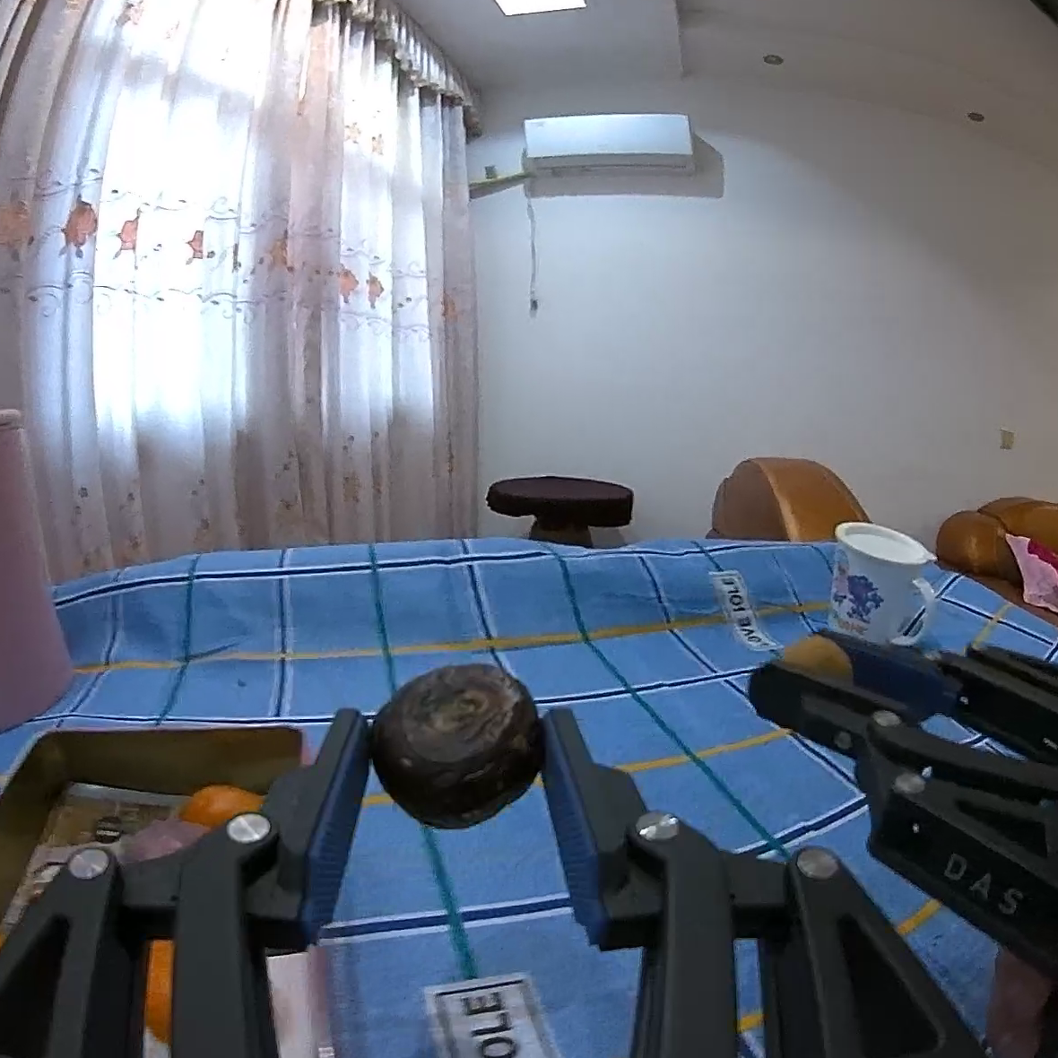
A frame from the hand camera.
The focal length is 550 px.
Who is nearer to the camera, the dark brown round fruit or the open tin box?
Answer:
dark brown round fruit
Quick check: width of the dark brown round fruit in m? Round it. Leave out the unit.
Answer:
0.04
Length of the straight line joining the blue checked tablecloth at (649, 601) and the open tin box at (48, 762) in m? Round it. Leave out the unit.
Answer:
0.44
